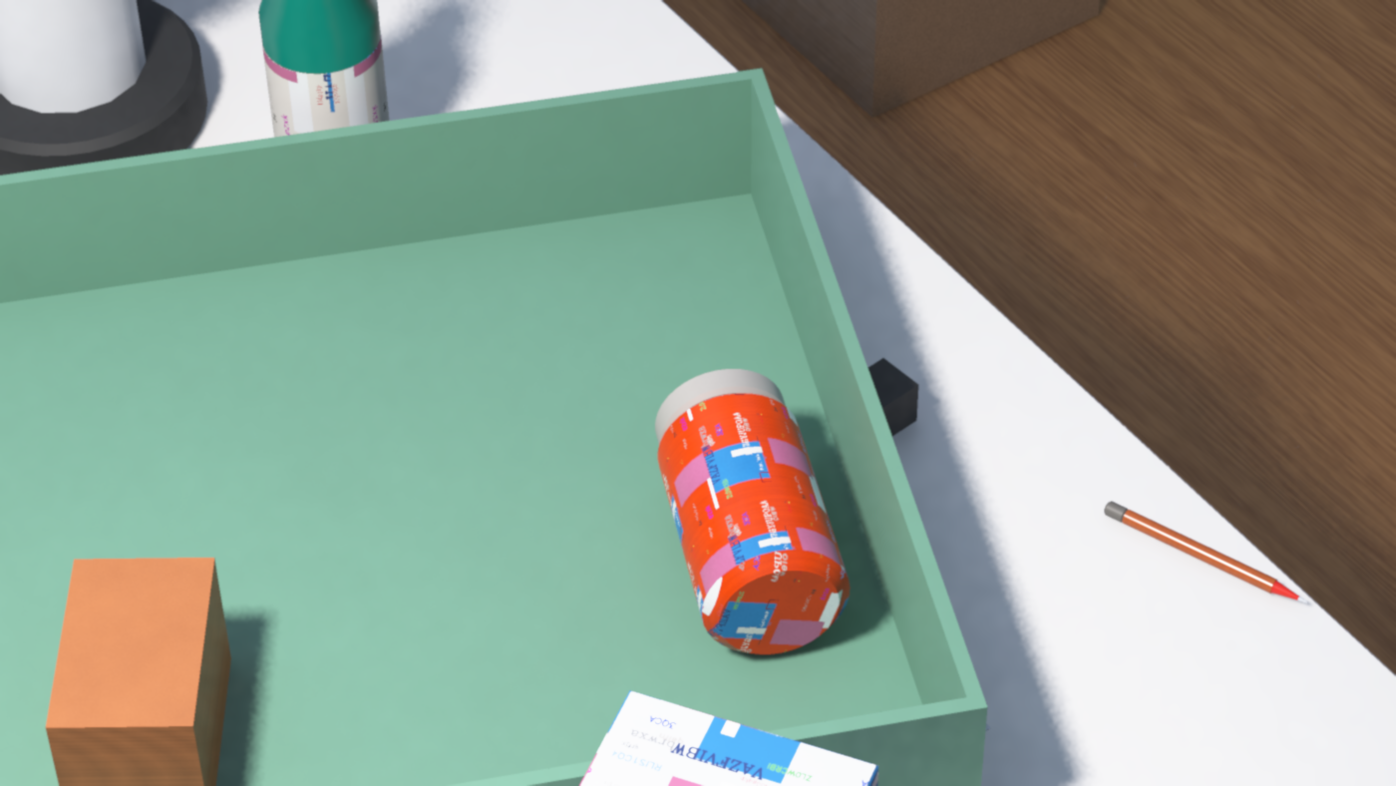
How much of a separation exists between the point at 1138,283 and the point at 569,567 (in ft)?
3.692

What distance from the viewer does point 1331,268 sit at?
249.3 centimetres

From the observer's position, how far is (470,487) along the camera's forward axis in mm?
1472

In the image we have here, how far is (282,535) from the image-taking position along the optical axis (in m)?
1.452

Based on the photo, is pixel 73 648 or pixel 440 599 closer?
pixel 73 648

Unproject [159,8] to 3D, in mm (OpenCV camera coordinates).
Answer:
(-271, -194, 1665)

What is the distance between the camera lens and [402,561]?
4.727 ft

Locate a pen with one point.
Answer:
(1199, 551)

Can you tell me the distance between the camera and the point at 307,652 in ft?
4.606

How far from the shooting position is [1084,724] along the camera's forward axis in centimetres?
137.7

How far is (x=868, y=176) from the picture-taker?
257.2 cm

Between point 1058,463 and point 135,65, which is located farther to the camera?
point 135,65

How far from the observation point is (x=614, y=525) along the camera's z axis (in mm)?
1455

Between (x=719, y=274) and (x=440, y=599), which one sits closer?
(x=440, y=599)

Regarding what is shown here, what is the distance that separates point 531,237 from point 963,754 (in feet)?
1.320

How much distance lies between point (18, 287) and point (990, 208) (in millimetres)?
1133

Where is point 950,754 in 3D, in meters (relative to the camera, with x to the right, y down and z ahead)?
(0.100, 0.142, 1.303)

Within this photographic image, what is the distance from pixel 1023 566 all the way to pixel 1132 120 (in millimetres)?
1229
